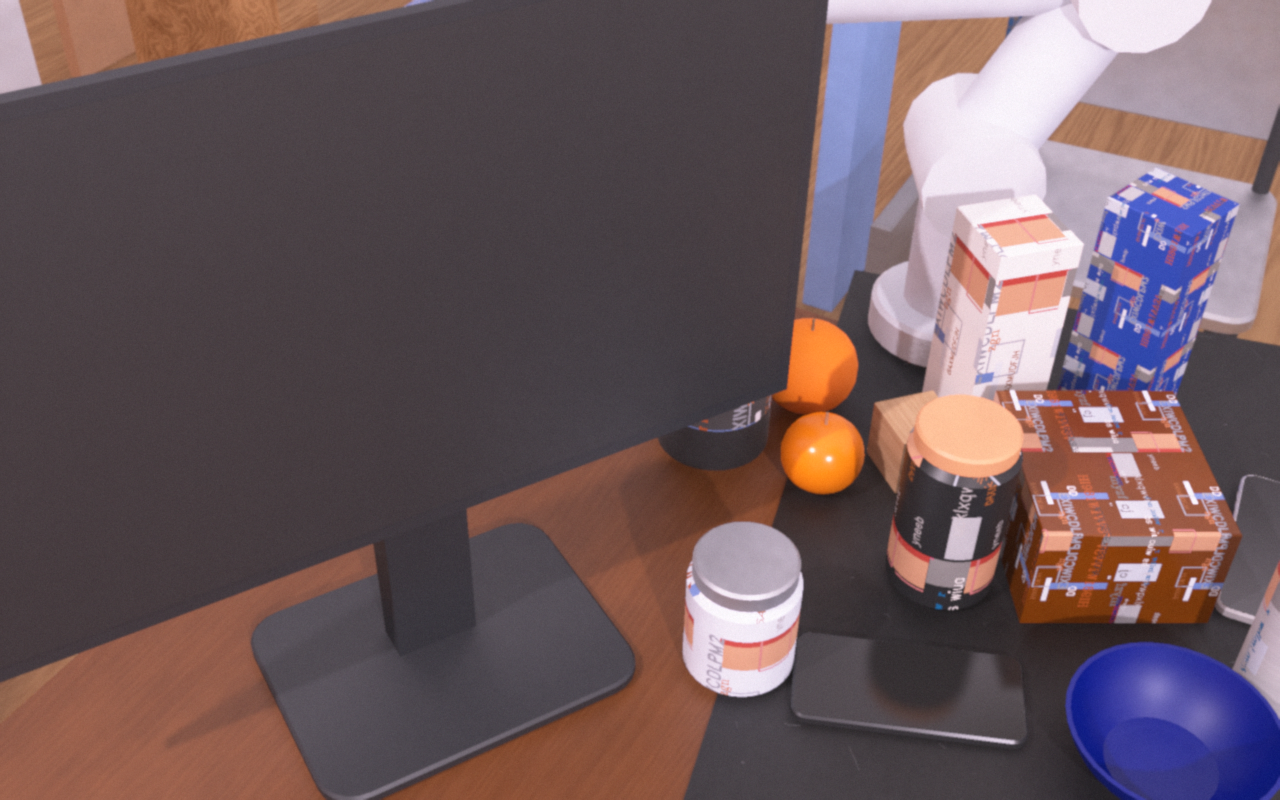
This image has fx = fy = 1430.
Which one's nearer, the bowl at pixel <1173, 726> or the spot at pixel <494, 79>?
The spot at pixel <494, 79>
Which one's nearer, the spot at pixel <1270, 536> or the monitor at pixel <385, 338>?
The monitor at pixel <385, 338>
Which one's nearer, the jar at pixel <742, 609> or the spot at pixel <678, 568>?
The jar at pixel <742, 609>
